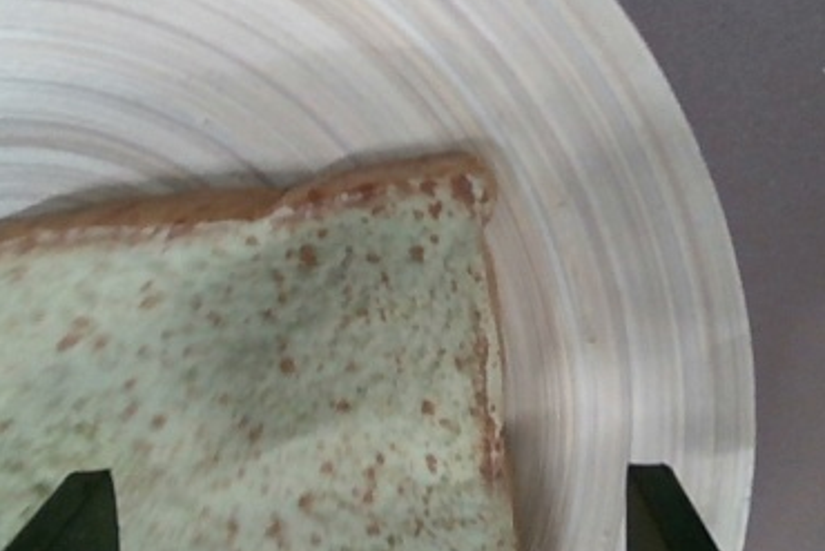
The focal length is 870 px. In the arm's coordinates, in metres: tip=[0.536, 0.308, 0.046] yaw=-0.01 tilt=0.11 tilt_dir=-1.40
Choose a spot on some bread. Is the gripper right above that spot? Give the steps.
Bread: pixel (277, 360)
Where the gripper would land: (374, 450)
Error right in the image ≈ -0.019 m
Error up in the image ≈ 0.020 m
Image right, in the arm's axes = (cos(yaw), sin(yaw)) = (cos(-0.01), sin(-0.01)) = (1.000, -0.010)
Image up, in the arm's axes = (-sin(yaw), cos(yaw)) = (0.010, 1.000)
Move = error right × image right + error up × image up = -0.019 × (1.000, -0.010) + 0.020 × (0.010, 1.000) = (-0.019, 0.020) m
Goal = tip + move = (0.536, 0.308) + (-0.019, 0.020) = (0.517, 0.328) m
Distance to move = √((-0.019)² + 0.020²) = 0.028 m
Lined up (within 0.02 m)? 0.028 ≥ 0.02, so no
